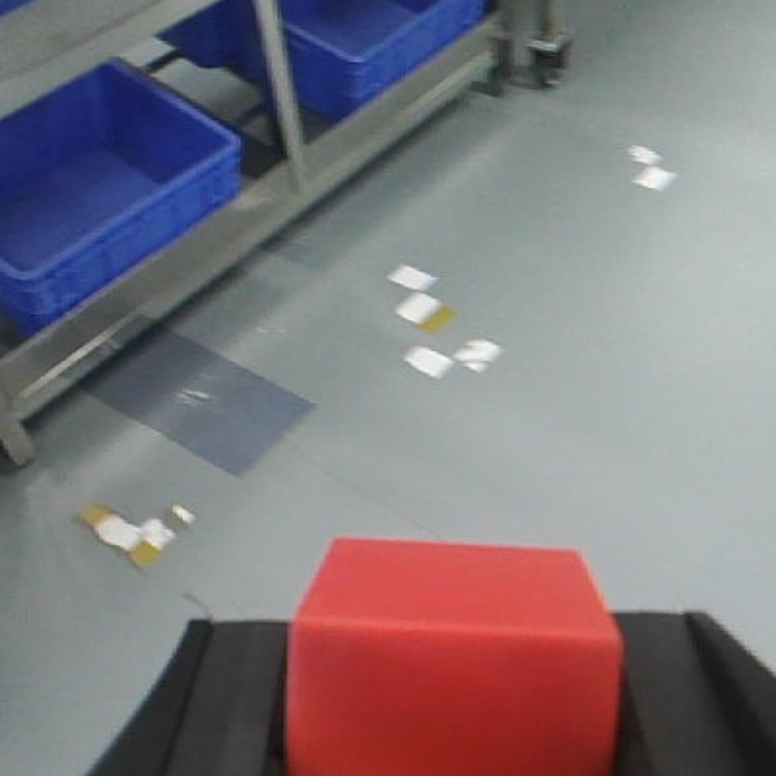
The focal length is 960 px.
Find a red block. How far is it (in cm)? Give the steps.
Pixel: (452, 668)
Edges: (288, 729), (614, 729)
Span in pixels = 614 - 288 = 326 px
True span ≈ 3.5 cm
Depth = focal length × true span / span in pixels = 960 × 3.5 / 326 = 10.3 cm
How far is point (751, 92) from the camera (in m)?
2.068
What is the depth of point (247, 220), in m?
1.626
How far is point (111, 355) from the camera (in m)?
1.626
